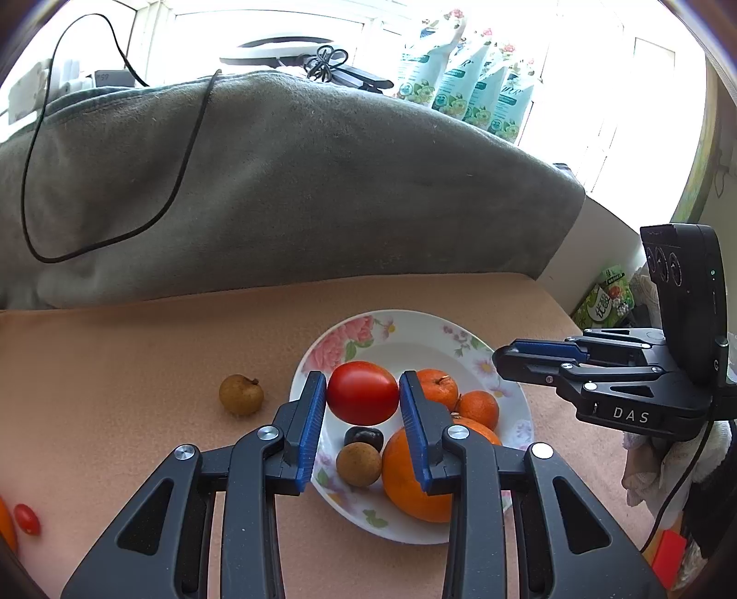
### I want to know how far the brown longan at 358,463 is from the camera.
5.2 in

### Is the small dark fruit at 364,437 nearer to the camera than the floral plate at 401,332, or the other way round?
the small dark fruit

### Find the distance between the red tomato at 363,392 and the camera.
4.4 in

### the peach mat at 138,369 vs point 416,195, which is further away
point 416,195

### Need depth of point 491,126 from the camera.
15.8 in

